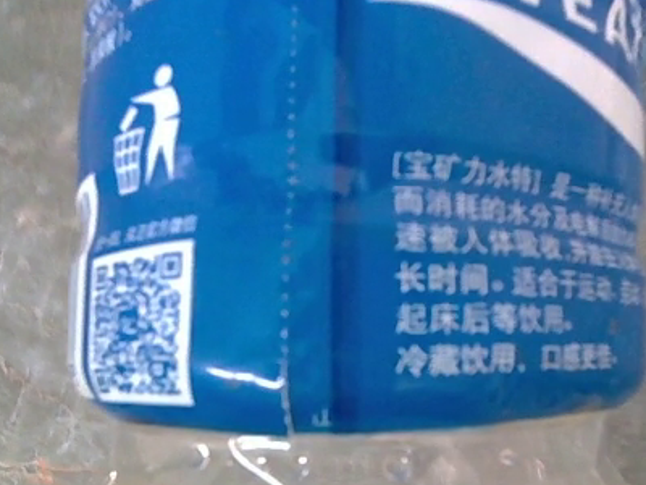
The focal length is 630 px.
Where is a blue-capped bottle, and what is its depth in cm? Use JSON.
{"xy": [359, 280], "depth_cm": 5.7}
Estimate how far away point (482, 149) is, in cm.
6.1
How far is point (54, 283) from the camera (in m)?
0.25
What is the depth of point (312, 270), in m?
0.06
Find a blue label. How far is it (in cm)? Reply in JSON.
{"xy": [362, 131], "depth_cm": 5.8}
